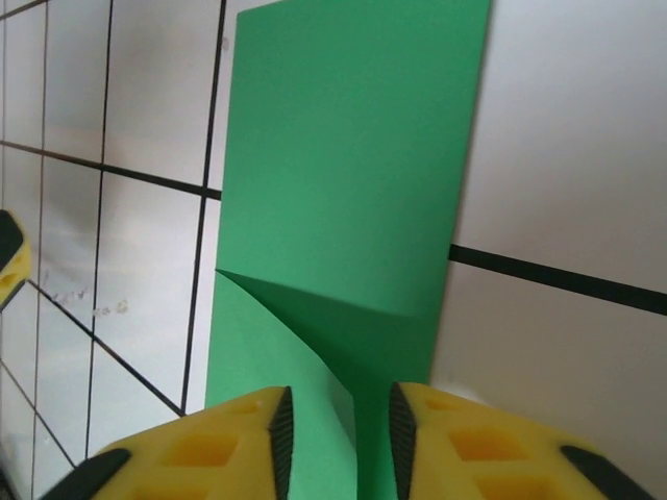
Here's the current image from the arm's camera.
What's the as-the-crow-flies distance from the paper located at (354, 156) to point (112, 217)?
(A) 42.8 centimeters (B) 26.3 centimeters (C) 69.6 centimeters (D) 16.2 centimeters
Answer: (D)
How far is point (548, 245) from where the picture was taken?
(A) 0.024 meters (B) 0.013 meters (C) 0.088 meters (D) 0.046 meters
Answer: (C)
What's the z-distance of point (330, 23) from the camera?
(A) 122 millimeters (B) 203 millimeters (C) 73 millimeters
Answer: (A)
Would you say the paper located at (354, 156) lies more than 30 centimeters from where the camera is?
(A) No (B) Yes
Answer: (A)
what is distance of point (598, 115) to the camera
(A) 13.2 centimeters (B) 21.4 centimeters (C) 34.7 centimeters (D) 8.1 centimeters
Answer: (D)
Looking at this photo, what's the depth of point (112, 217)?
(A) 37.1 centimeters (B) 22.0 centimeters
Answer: (B)
